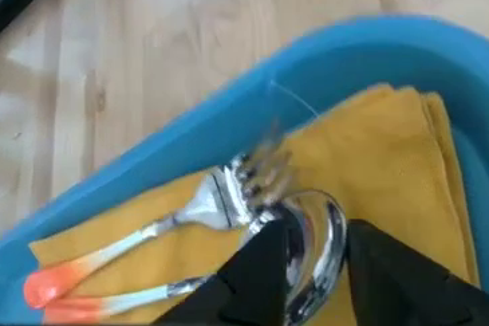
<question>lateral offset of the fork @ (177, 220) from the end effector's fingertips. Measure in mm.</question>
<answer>left by 50</answer>
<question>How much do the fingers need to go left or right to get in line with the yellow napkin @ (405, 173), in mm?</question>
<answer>right by 26</answer>
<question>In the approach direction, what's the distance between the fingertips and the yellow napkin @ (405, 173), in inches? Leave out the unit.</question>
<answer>0.6</answer>
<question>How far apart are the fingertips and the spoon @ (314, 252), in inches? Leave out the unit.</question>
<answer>0.3</answer>
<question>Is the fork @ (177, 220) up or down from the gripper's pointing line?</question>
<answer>down</answer>
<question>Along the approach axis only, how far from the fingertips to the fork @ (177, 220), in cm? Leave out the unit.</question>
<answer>6.5</answer>
